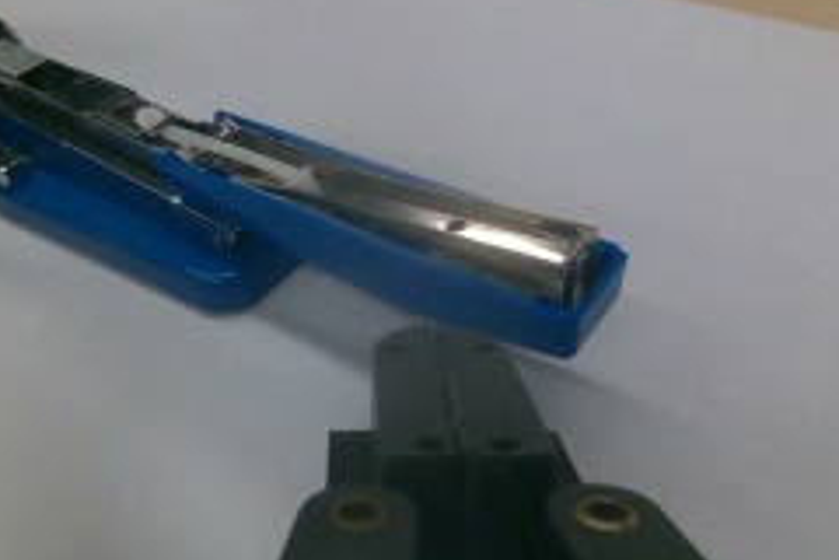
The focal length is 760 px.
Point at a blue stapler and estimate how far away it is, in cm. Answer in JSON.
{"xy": [201, 204], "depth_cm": 18.8}
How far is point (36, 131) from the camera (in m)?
0.217
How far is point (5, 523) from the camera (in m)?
0.154
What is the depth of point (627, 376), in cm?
16.9
